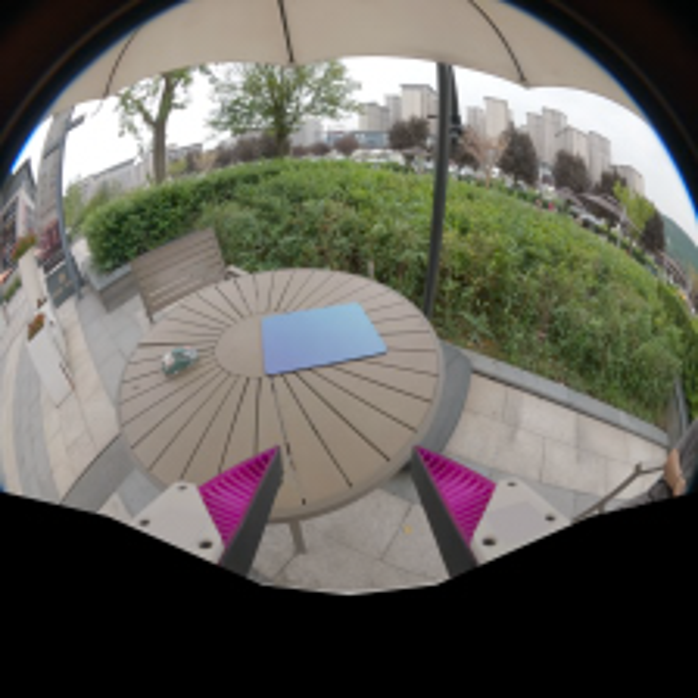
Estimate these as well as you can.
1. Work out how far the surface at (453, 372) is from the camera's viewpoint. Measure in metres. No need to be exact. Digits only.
1.46
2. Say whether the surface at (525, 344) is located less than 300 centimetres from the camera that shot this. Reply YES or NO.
YES
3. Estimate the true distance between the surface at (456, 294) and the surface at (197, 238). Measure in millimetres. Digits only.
1577
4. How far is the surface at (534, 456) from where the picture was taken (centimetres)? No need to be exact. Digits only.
113
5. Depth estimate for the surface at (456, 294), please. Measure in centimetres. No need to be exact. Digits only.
168
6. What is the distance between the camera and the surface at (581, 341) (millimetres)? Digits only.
1325
